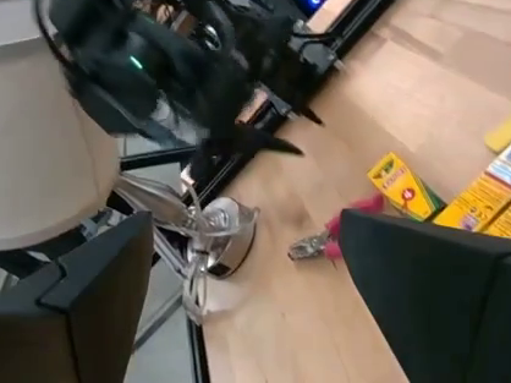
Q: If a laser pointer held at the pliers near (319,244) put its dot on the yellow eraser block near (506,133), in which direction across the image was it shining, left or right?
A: Right.
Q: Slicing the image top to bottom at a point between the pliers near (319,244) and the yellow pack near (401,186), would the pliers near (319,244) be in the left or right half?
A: Left.
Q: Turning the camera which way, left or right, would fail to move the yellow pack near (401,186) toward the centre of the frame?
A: Left.
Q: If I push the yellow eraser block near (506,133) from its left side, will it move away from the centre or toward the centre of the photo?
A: Away from the centre.
